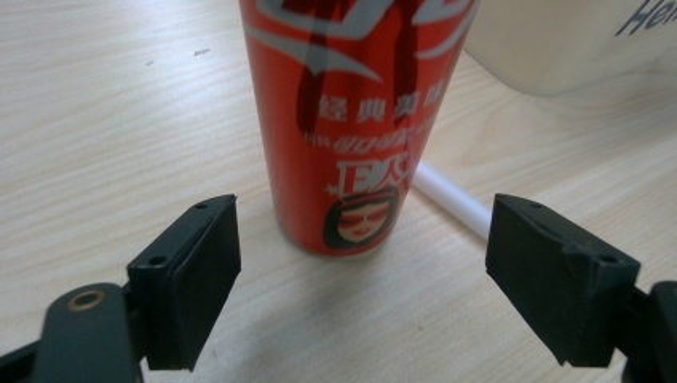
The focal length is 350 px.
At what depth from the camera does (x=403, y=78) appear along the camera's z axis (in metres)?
0.077

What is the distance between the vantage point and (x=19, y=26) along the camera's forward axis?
0.233m

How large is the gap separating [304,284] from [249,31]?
0.330 feet

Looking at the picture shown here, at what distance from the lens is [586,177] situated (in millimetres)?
182

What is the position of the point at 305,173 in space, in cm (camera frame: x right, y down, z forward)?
(-1.0, -0.6, 10.4)

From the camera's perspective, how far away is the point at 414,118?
0.295ft

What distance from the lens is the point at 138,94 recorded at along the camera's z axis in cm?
20.0

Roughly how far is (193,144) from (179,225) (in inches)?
4.47

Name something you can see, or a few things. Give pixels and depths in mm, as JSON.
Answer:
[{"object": "can", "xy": [352, 120], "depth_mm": 85}]

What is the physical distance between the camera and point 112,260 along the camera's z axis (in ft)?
0.465

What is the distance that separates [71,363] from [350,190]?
0.248 feet

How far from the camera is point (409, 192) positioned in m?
0.170

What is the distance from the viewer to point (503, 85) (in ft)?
0.734

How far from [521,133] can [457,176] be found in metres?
0.055

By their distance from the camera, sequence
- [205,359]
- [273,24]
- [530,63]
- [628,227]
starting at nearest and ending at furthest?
1. [273,24]
2. [205,359]
3. [628,227]
4. [530,63]

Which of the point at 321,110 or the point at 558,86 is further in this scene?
the point at 558,86

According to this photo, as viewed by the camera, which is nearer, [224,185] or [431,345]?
[431,345]

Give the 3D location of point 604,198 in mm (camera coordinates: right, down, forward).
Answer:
(135, 3, 174)
